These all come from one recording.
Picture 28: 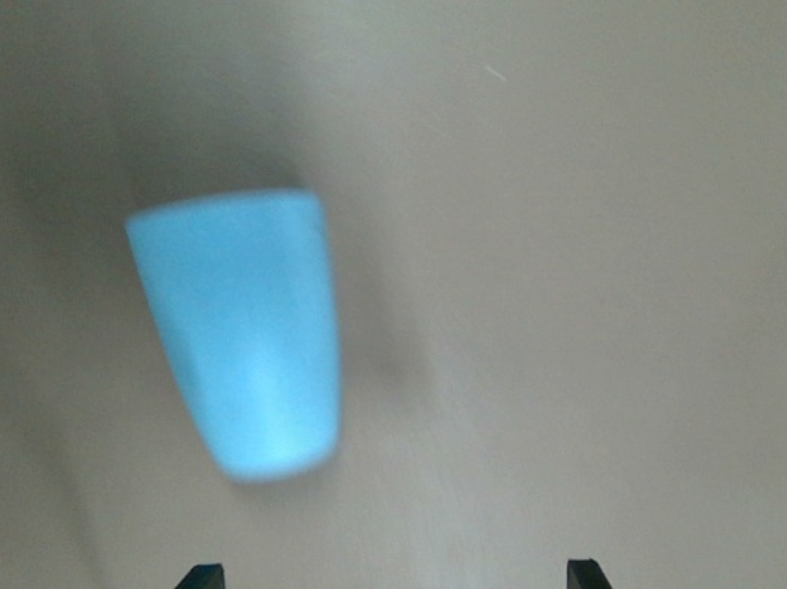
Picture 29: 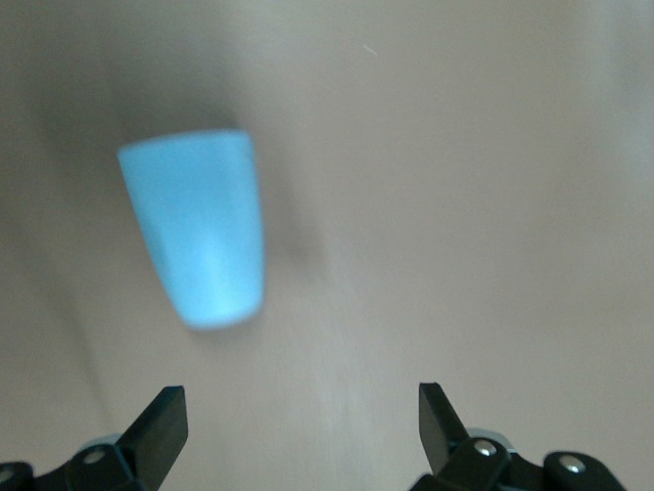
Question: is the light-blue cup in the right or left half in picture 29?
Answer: left

